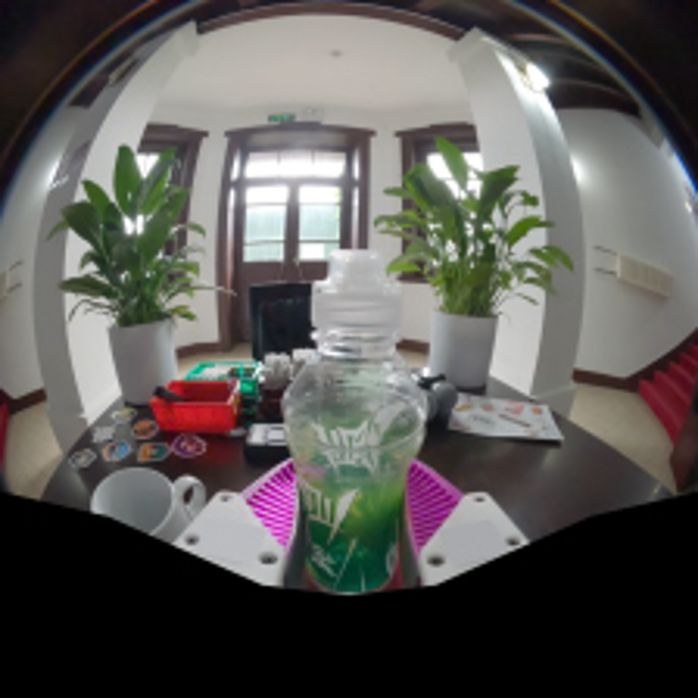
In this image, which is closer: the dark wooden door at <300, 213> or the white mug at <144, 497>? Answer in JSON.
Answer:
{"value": "white mug"}
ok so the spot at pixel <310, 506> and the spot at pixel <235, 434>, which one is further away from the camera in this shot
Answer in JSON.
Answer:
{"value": "spot at pixel <235, 434>"}
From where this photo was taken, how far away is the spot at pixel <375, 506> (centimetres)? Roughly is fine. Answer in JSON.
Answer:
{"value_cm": 9}
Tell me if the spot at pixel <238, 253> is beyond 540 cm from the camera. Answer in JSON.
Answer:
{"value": false}
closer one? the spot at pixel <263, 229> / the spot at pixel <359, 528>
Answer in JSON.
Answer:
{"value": "spot at pixel <359, 528>"}
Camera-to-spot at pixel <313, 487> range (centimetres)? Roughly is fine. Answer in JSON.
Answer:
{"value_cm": 9}
